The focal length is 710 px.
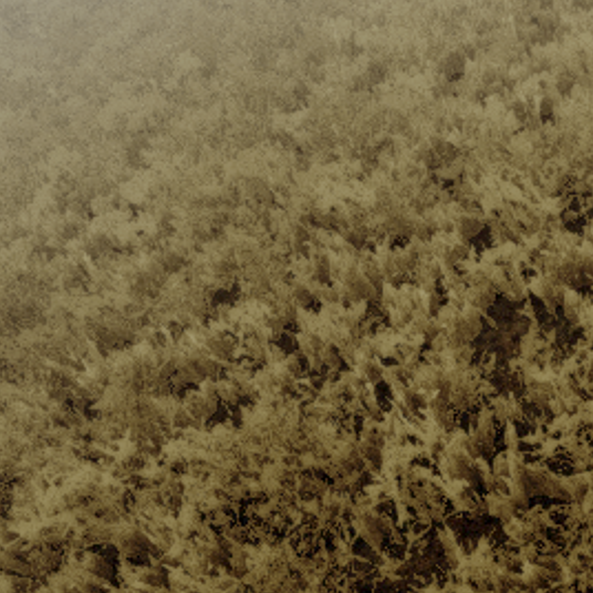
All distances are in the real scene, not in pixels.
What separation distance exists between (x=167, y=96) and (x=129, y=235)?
3.38 metres

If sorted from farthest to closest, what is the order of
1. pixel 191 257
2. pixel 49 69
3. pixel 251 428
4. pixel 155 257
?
pixel 49 69, pixel 155 257, pixel 191 257, pixel 251 428

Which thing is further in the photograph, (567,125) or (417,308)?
(567,125)

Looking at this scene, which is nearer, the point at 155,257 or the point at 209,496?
the point at 209,496

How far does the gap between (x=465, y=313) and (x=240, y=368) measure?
159 cm

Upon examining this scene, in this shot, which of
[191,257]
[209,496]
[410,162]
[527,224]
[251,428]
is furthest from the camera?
[191,257]

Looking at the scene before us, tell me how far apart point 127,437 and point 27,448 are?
4.01 ft

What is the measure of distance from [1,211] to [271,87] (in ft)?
9.96

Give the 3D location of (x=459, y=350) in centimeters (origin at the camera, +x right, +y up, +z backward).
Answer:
(87, -27, -371)

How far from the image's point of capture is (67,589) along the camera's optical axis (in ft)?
13.5

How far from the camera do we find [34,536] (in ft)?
13.1

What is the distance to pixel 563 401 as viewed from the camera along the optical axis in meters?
3.39

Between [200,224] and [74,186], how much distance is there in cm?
237

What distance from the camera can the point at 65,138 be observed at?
28.4 feet

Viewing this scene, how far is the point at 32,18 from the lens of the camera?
1433 centimetres

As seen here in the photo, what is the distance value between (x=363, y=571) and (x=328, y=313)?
57.9 inches

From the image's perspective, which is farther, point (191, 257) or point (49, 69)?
point (49, 69)

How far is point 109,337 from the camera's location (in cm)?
591

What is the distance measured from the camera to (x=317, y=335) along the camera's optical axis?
4641 millimetres

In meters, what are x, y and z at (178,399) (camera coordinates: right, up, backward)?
(-0.67, -0.59, -4.66)

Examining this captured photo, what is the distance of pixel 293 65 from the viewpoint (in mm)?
7447

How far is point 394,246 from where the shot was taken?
4822mm

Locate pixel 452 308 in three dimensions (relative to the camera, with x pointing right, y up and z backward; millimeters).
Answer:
(926, -59, -4086)
